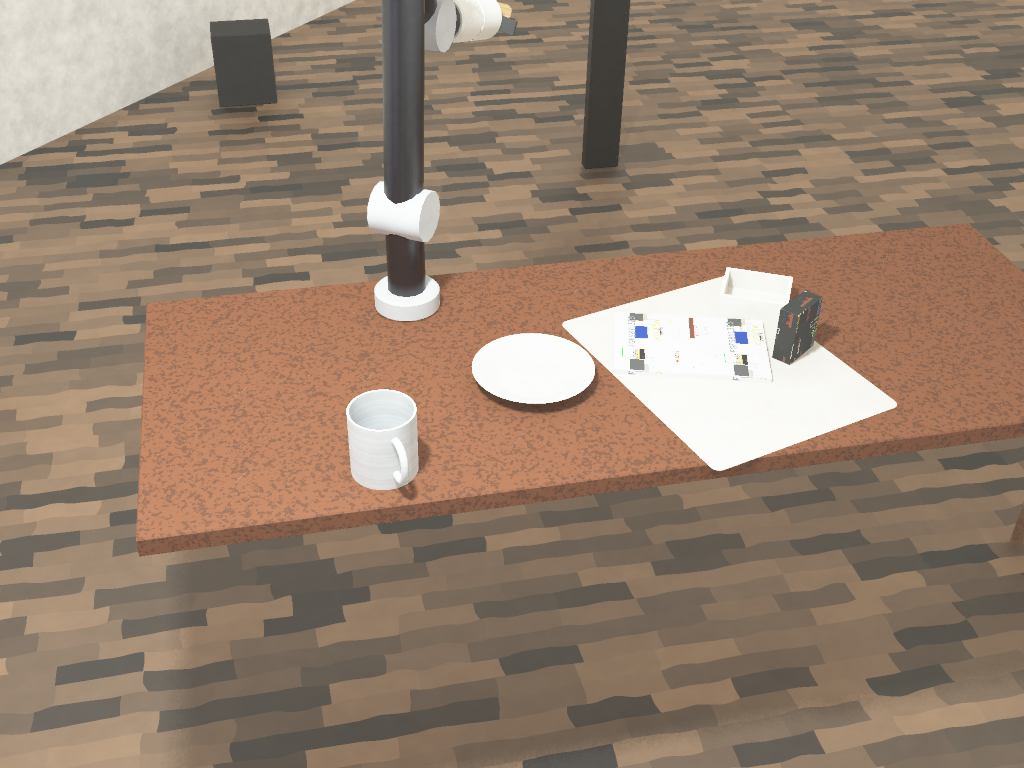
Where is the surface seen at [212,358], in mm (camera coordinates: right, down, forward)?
(-450, -38, 1799)

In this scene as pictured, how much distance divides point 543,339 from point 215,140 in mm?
2756

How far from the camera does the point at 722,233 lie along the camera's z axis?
3.730m

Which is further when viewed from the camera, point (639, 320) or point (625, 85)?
point (625, 85)

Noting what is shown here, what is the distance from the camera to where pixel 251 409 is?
1.697 m

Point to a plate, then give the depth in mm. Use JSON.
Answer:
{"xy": [533, 368], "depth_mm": 1785}

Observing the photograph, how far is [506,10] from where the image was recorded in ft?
6.561

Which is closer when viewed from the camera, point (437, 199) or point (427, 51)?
point (437, 199)

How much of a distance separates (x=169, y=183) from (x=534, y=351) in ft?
8.213

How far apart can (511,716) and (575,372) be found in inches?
30.28

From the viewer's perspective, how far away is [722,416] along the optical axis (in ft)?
5.584

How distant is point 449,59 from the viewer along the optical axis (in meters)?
4.903

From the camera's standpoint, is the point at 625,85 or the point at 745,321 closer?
the point at 745,321

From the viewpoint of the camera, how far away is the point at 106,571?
8.161 ft

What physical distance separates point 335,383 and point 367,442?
257 millimetres

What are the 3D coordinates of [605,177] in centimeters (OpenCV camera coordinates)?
(31.5, -69.6, 403.7)

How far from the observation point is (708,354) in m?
1.813

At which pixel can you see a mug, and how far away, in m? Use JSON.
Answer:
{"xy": [386, 448], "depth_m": 1.521}

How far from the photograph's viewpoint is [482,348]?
1.792 metres
